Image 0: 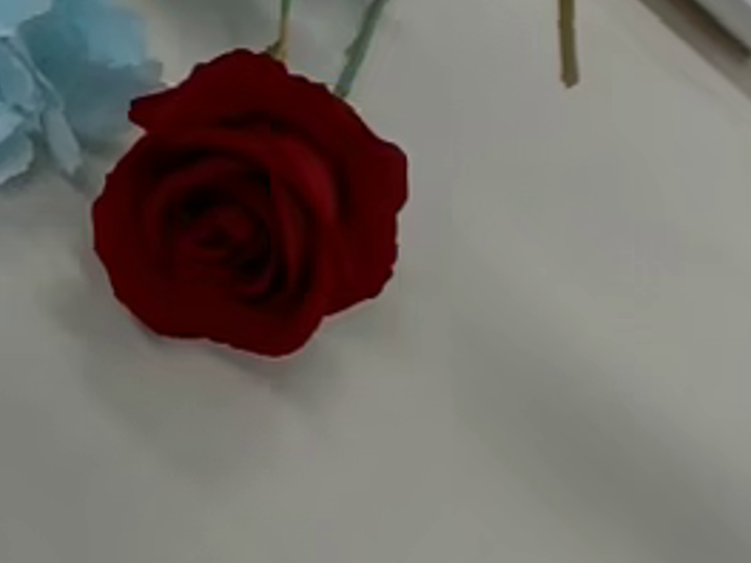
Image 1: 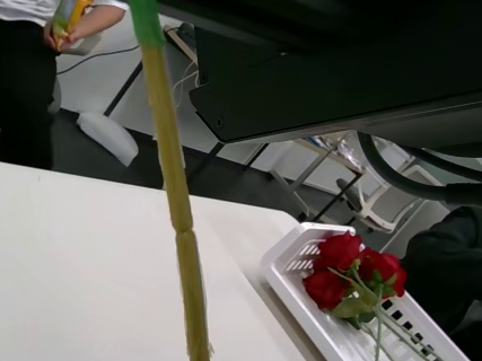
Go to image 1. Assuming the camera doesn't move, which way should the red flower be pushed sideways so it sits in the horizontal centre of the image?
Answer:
left
